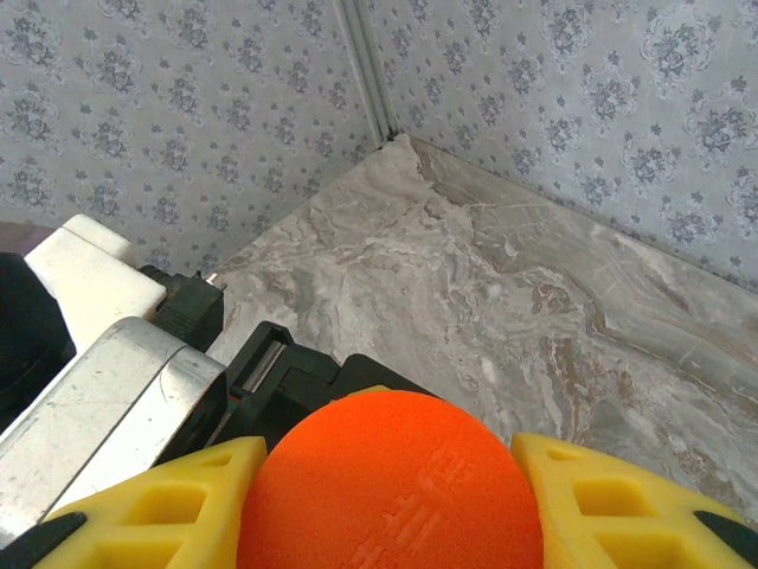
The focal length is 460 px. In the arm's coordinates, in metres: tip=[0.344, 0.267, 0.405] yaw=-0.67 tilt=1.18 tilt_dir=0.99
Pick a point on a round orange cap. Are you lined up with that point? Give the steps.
Round orange cap: pixel (392, 480)
Going straight down, the gripper lands at: (385, 460)
Gap right in the image: about 0.005 m
Gap up in the image: about -0.010 m
Image right, in the arm's axes = (cos(yaw), sin(yaw)) = (cos(-0.67), sin(-0.67)) = (0.784, -0.621)
Image up, in the arm's axes = (-sin(yaw), cos(yaw)) = (0.621, 0.784)
Move = gap right * image right + gap up * image up = 0.005 * (0.784, -0.621) + (-0.010) * (0.621, 0.784) = (-0.002, -0.011) m
Target = tip + move = (0.344, 0.267) + (-0.002, -0.011) = (0.342, 0.256) m
Length of the move = sqrt((-0.002)^2 + (-0.011)^2) = 0.011 m
Lined up (within 0.02 m)? 0.011 < 0.02, so yes
